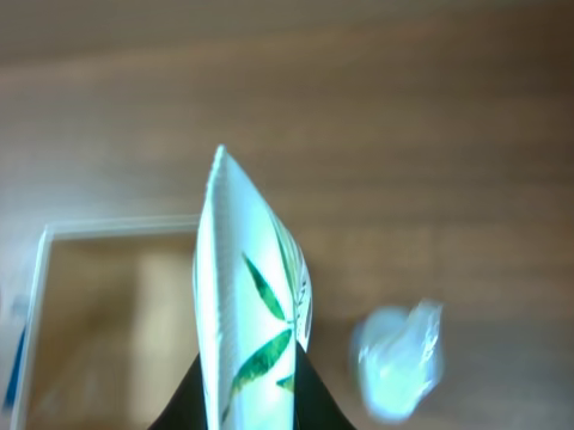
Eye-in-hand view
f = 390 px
[INFO] the point at x=542, y=257 depth value: 16.5 inches
[INFO] distance from camera to the point at x=362, y=152: 18.6 inches
[INFO] the point at x=379, y=71 vs the point at x=48, y=403 closest: The point at x=48, y=403
